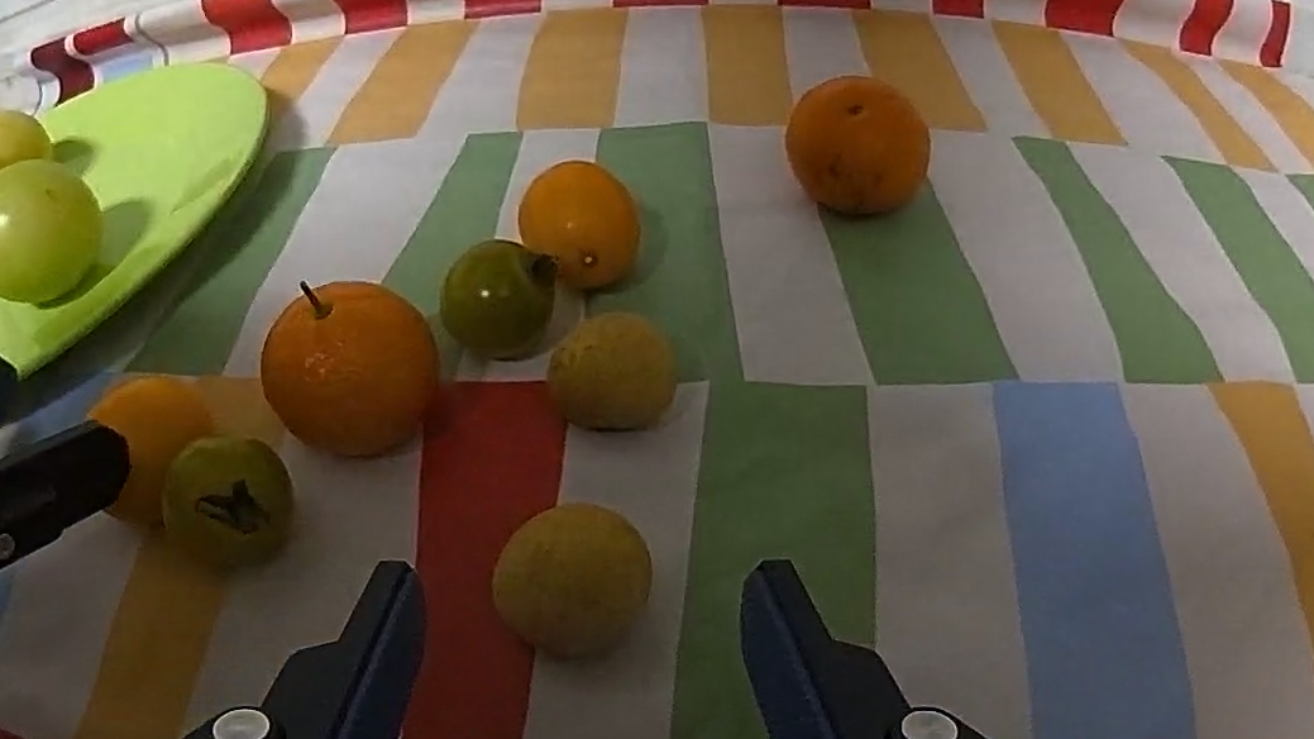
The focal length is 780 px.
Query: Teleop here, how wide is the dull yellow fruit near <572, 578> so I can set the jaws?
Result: 2.6cm.
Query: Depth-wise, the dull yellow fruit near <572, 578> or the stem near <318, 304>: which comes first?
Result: The dull yellow fruit.
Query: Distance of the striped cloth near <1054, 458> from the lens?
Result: 15.5cm.
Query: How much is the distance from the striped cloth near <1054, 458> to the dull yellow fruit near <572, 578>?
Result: 11.3cm.
